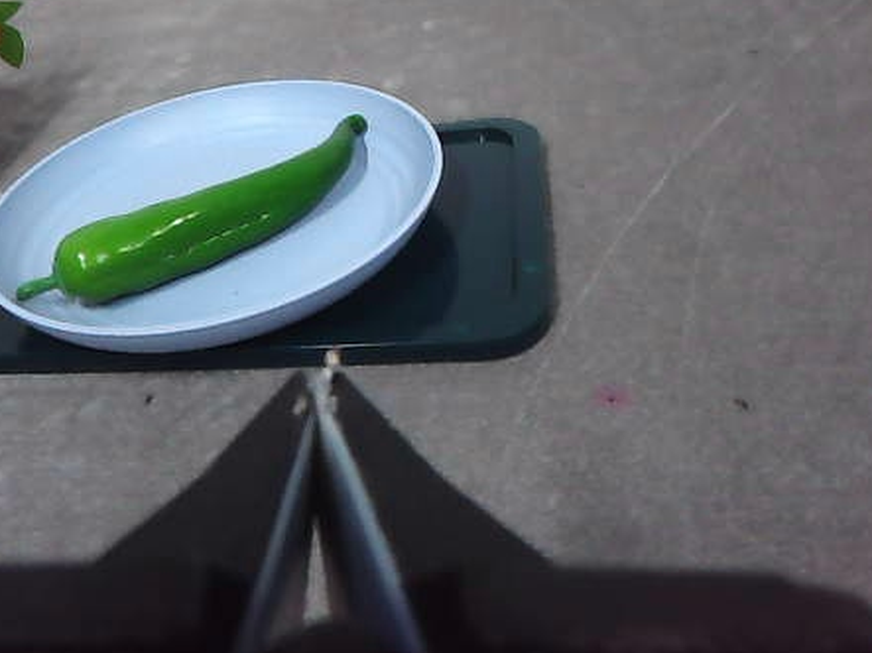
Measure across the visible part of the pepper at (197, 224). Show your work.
Physical size: about 3.1 cm
Opposite edges: (186, 195), (214, 265)
Size in pixels = sqrt((214 - 186)^2 + (265 - 195)^2) = 75 px
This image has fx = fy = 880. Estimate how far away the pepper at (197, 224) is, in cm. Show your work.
Depth = focal length * physical size / size in pixels = 880 * 3.1 / 75 = 36.4 cm
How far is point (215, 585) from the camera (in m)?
0.063
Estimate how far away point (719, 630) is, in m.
0.054
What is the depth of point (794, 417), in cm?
25.9
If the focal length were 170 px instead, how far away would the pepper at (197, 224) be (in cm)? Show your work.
Depth = focal length * physical size / size in pixels = 170 * 3.1 / 75 = 7.0 cm
